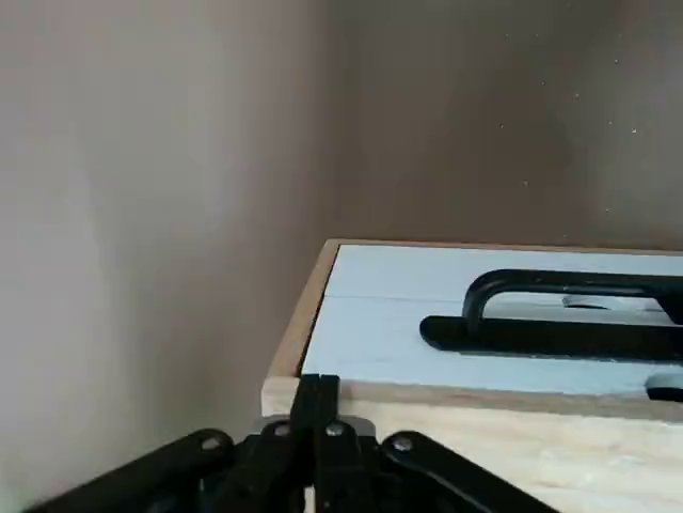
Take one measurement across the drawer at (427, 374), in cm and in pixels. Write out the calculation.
Physical size ≈ 16.0 cm
Endpoints: (270, 369), (643, 382)
Size in the image = sqrt((643 - 270)^2 + (382 - 369)^2) = 373 px
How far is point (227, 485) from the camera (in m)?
0.080
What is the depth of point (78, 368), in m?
0.429
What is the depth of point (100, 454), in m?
0.470
